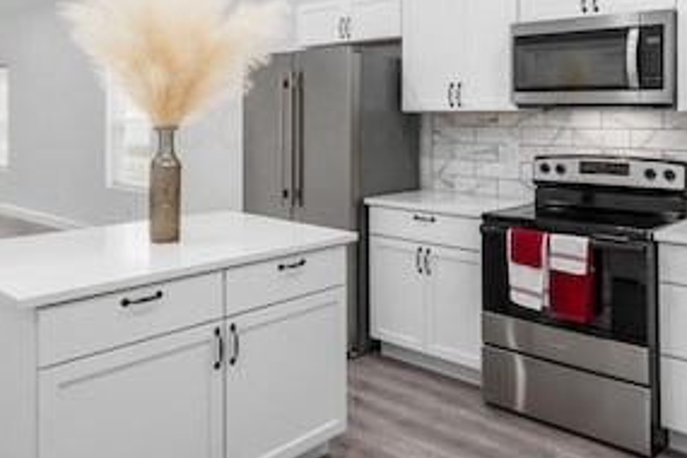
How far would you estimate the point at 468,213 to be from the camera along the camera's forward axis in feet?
11.4

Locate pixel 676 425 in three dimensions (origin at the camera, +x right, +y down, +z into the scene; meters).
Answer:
(1.31, 0.75, 2.96)

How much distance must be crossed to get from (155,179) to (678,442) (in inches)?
92.0

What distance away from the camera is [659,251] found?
288cm

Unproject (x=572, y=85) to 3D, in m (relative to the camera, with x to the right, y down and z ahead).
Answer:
(1.05, -0.67, 3.19)

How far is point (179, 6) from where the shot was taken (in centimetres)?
223

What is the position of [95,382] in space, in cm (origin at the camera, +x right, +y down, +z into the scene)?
(-70, 41, 202)

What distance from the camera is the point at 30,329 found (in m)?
1.88

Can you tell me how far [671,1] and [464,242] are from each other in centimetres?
144

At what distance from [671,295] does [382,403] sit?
1.38 metres

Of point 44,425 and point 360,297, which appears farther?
point 360,297

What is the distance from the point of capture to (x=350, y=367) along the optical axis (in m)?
3.91

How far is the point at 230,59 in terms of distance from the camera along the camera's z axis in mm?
2382

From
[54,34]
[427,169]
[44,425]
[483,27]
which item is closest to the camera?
[44,425]

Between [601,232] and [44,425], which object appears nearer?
[44,425]

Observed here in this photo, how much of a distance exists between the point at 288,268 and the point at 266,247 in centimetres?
13

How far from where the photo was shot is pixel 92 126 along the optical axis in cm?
716

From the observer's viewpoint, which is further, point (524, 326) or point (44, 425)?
point (524, 326)

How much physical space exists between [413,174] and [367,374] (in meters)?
1.19

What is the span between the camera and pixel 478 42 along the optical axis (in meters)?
3.57

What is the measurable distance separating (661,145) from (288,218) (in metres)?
2.03

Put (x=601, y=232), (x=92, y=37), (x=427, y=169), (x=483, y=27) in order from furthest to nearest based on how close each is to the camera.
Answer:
(x=427, y=169) → (x=483, y=27) → (x=601, y=232) → (x=92, y=37)

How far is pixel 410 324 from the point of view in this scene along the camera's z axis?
12.6 ft
